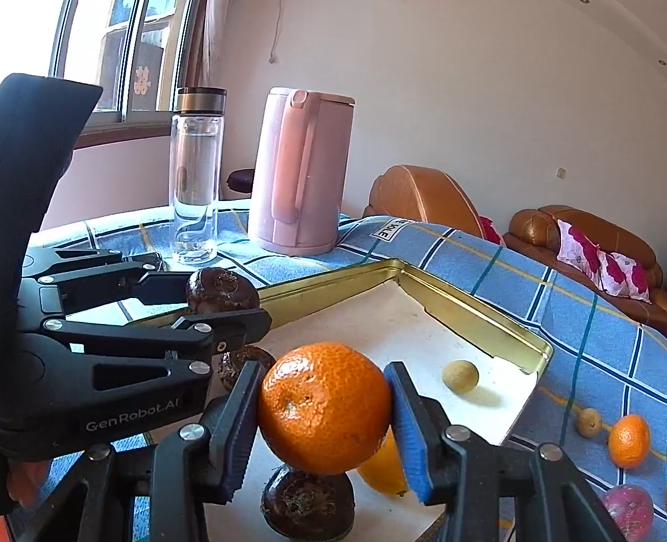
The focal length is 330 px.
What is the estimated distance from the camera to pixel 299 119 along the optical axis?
0.32 m

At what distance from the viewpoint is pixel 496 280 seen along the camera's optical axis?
37.1cm

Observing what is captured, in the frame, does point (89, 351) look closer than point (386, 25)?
Yes

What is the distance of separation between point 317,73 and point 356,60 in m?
0.31

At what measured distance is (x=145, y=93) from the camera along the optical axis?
1.64m

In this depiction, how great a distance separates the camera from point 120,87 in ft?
4.07

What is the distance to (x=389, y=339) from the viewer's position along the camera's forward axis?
285 mm

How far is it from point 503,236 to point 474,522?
277.2 centimetres

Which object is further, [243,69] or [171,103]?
[243,69]

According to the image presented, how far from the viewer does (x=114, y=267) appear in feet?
0.46

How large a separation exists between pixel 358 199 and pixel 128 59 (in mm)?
1912

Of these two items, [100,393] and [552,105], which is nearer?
[100,393]

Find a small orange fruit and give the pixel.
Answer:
(385,469)

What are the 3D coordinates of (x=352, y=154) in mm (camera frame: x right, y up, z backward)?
(147, 887, -2372)

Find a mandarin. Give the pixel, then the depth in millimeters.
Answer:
(325,407), 88 millimeters

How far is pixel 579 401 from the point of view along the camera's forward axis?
0.752 feet

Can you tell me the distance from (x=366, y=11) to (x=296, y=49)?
2.025ft

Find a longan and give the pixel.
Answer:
(589, 421)

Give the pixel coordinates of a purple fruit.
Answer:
(628, 512)

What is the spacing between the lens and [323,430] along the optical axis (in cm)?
8.5

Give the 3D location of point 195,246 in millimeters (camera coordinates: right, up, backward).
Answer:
(-171, 32, -379)
